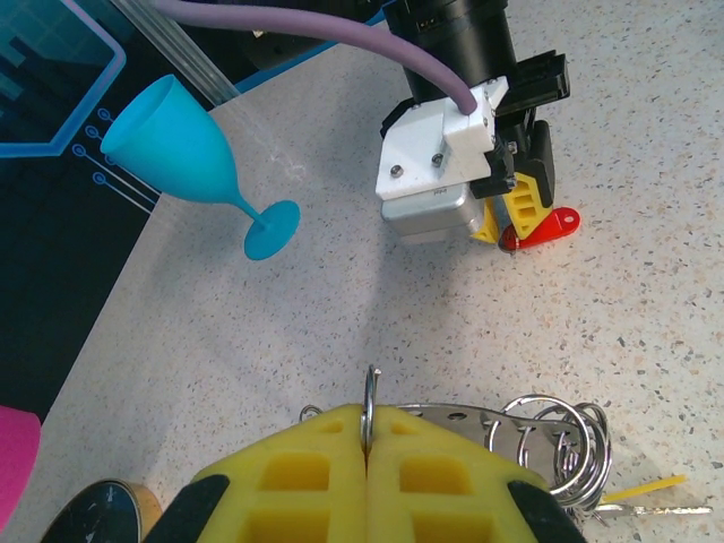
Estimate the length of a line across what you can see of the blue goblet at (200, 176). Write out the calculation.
Real size ≈ 18.2 cm
Edges: (128, 105), (275, 251)
Size in the image = √((275 - 128)² + (251 - 105)²) = 207 px
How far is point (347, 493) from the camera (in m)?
0.060
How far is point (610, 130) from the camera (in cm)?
30.1
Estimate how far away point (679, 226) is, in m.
0.243
